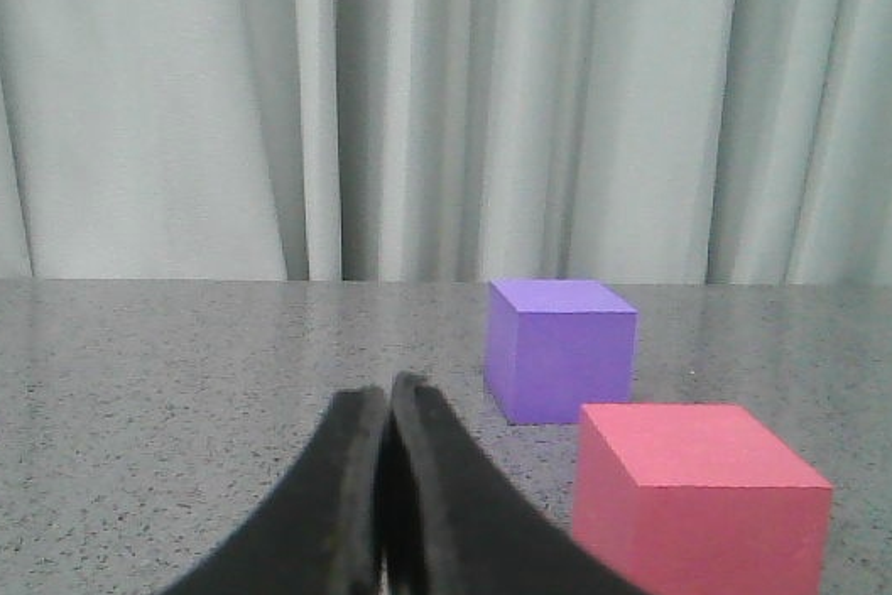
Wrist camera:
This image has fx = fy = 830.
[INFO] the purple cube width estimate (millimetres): 82
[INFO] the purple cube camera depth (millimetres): 411
